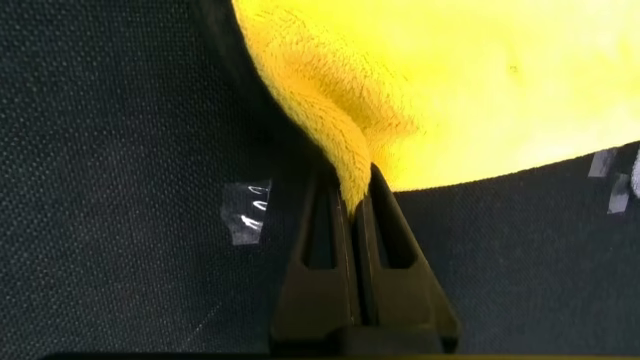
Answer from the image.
How far is the point at (x=559, y=230) from where the picture was taken?
About 193 mm

What's the camera depth reading for the point at (x=425, y=336)?
About 59 mm

For the point at (x=464, y=213) and the point at (x=185, y=240), how much farther from the camera is the first?
About 43 mm

Who's farther from the camera here, the point at (x=490, y=304) or the point at (x=422, y=152)?
The point at (x=490, y=304)

Camera distance of the point at (x=537, y=192)?
About 179 mm

Estimate the true distance between the point at (x=490, y=304) and the point at (x=185, y=240).
About 175 mm

